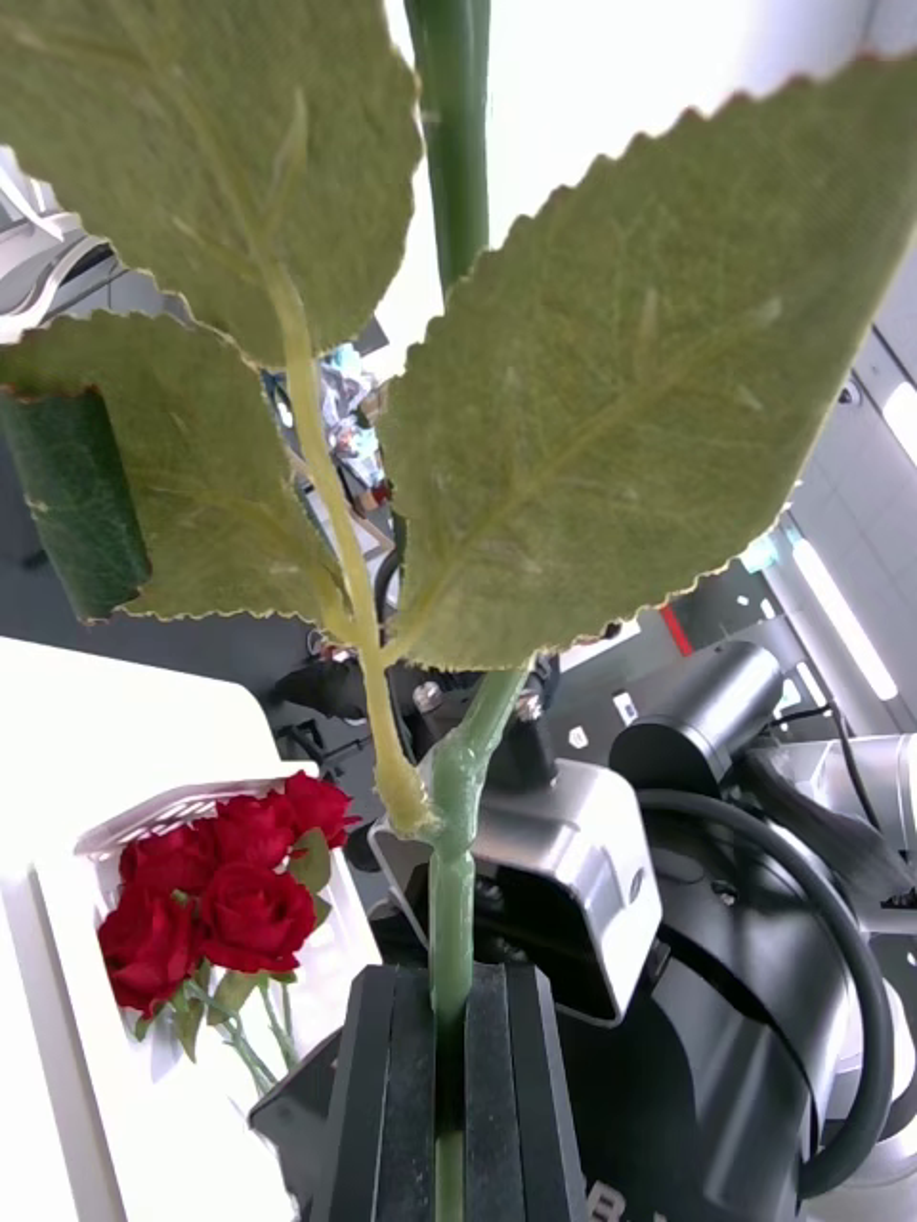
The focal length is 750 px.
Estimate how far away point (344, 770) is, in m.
3.06
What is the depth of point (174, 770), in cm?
73.0
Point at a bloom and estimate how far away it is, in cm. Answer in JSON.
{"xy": [148, 944], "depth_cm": 50.4}
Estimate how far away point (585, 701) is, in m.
5.14
